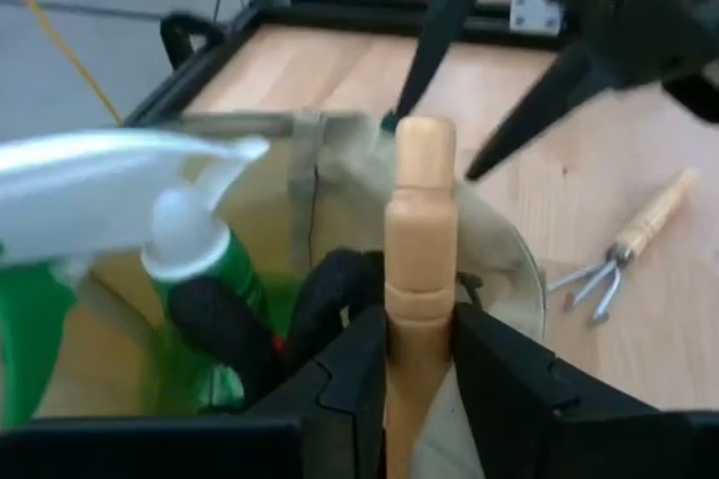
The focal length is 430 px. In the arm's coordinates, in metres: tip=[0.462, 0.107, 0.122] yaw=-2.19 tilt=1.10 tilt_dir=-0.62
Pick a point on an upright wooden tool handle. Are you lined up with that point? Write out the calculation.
Upright wooden tool handle: pixel (420, 240)
Spot straight below the gripper: (415, 318)
Gap right in the image ~ 0.000 m
Gap up in the image ~ 0.003 m
Image right, in the arm's axes = (cos(yaw), sin(yaw)) = (cos(-2.19), sin(-2.19)) = (-0.580, -0.814)
Image up, in the arm's axes = (-sin(yaw), cos(yaw)) = (0.814, -0.580)
Move = gap right * image right + gap up * image up = 0.000 * (-0.580, -0.814) + 0.003 * (0.814, -0.580) = (0.002, -0.002) m
Target = tip + move = (0.462, 0.107) + (0.002, -0.002) = (0.464, 0.105) m
Length of the move = sqrt(0.002**2 + (-0.002)**2) = 0.003 m
Lined up (within 0.02 m)? 0.003 < 0.02, so yes
